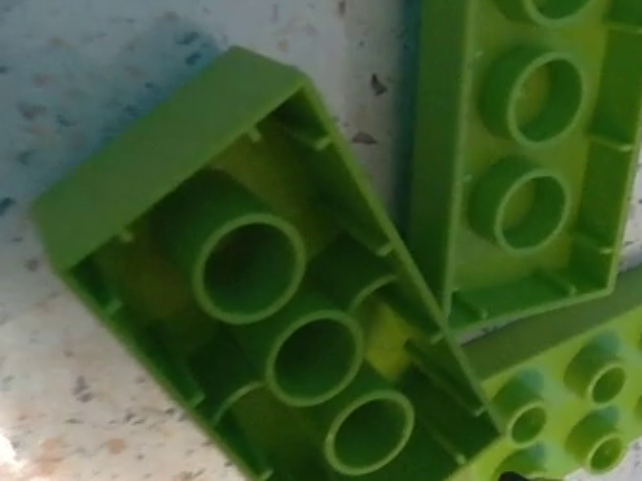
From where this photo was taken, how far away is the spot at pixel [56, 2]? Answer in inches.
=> 3.2in
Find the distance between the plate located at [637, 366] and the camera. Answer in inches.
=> 5.5in
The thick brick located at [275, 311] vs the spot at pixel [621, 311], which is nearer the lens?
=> the thick brick located at [275, 311]
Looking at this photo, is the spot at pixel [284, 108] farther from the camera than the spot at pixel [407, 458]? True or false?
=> false
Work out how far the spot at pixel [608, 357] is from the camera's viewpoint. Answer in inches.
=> 5.1in
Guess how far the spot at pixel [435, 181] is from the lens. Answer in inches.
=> 4.1in
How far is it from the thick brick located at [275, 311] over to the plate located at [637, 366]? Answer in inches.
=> 3.3in
